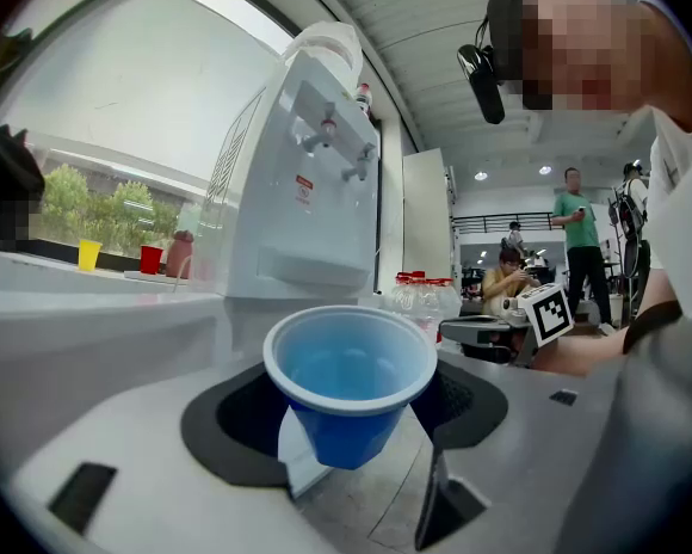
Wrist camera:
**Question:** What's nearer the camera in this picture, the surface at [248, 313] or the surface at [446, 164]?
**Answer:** surface at [248, 313]

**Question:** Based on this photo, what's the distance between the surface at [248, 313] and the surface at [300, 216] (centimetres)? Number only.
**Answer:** 15.5

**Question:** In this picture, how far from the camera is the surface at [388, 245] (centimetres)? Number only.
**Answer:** 172.1

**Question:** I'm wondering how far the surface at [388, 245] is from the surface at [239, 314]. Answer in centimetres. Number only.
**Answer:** 165.7

